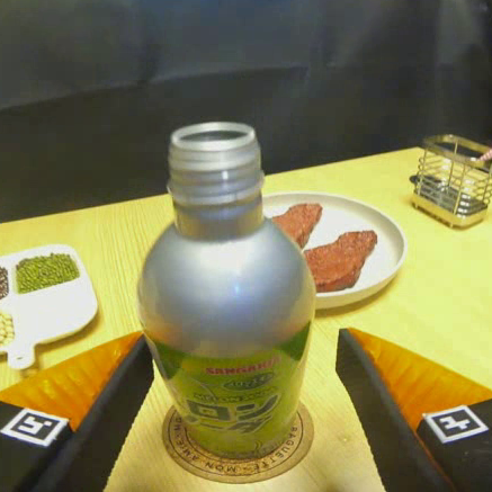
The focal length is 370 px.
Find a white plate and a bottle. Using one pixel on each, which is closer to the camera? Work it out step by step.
White plate: pixel (349, 216), depth ≈ 39.6 cm
Bottle: pixel (223, 289), depth ≈ 9.6 cm
Depths: 9.6 < 39.6
Answer: bottle
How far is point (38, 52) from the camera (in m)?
0.40
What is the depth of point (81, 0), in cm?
39.5
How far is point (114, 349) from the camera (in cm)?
12.5
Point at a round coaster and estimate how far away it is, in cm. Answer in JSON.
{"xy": [223, 470], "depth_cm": 13.7}
